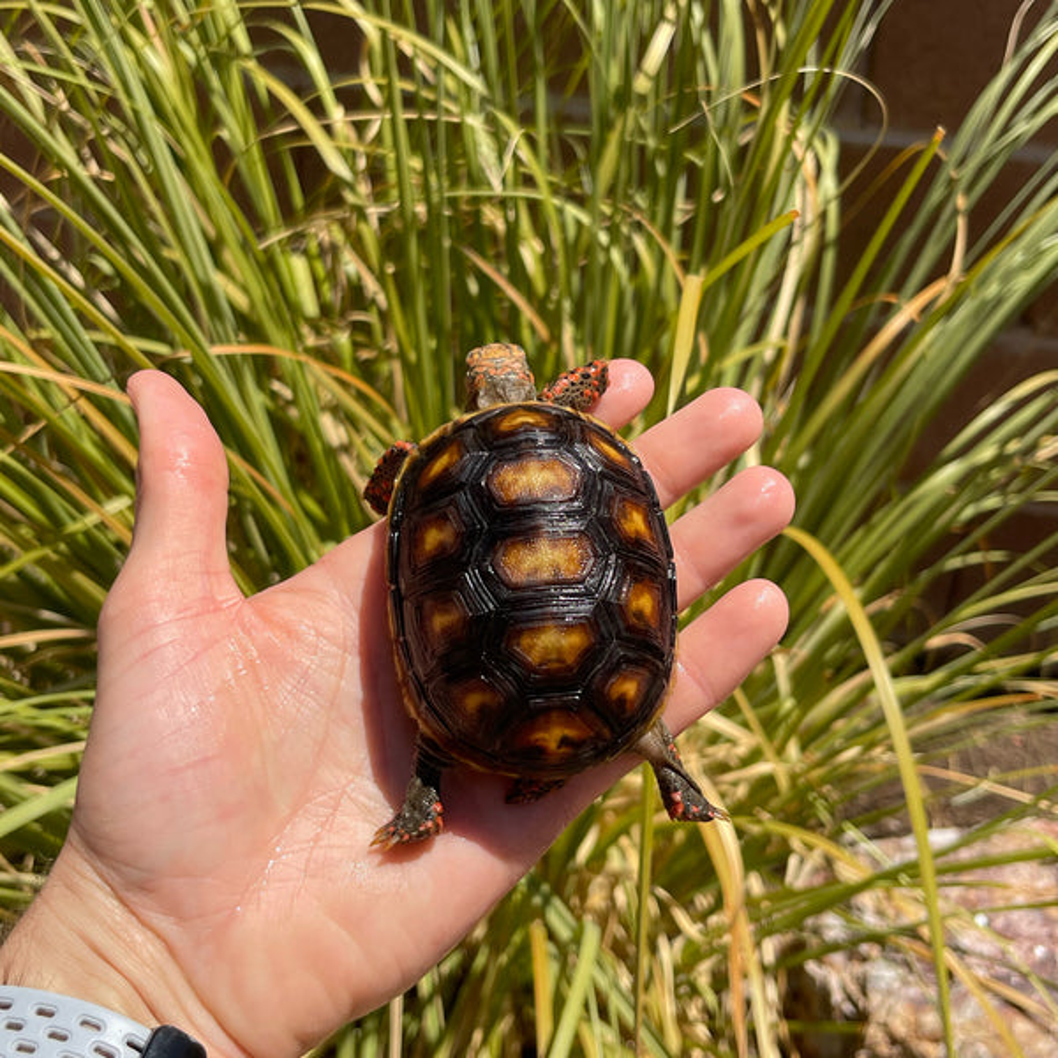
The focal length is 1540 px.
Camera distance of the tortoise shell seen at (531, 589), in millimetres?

around 337 millimetres

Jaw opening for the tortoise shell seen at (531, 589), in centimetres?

around 6.3 centimetres

